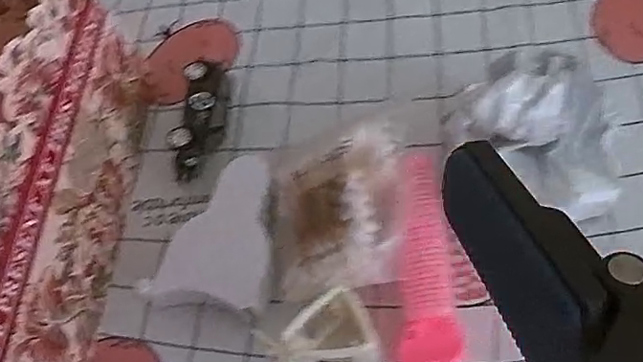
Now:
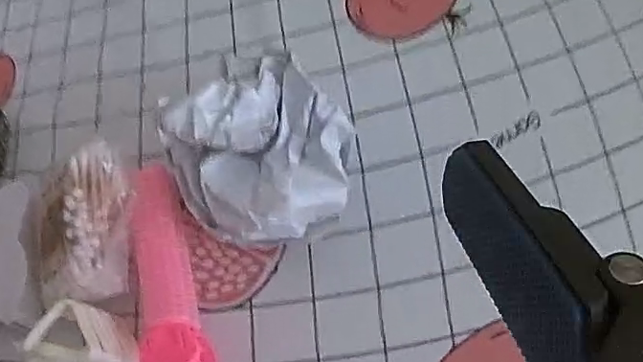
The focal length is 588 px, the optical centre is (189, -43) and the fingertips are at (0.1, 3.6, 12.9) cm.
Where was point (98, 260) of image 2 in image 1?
[376, 247]
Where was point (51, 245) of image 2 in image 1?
[315, 227]
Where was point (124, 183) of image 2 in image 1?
[394, 168]
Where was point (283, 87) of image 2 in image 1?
[571, 88]
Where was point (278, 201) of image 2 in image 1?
[570, 197]
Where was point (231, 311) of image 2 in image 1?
[480, 307]
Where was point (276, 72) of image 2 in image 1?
[565, 72]
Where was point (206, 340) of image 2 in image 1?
[462, 336]
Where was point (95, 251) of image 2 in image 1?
[373, 237]
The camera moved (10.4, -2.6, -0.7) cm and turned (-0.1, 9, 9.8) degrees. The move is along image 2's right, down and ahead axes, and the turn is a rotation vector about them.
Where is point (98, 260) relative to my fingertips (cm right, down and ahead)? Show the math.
Same point in image 1: (376, 247)
Lens distortion: too large to triangulate
Depth by eye ≈ 23.5 cm
Right of the camera ≈ -4.1 cm
Down from the camera ≈ 13.5 cm
From the fingertips = (right, down, depth) - fingertips = (-4.1, 13.5, 23.5) - (0.1, 3.6, 12.9) = (-4.2, 9.9, 10.6) cm
Between the fingers? no
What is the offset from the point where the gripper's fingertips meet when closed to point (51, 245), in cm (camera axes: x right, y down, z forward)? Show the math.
Same point in image 1: (315, 227)
Lens distortion: too large to triangulate
Depth by eye ≈ 25.1 cm
Right of the camera ≈ -6.6 cm
Down from the camera ≈ 13.7 cm
From the fingertips = (right, down, depth) - fingertips = (-6.6, 13.7, 25.1) - (0.1, 3.6, 12.9) = (-6.7, 10.1, 12.2) cm
Between the fingers? no
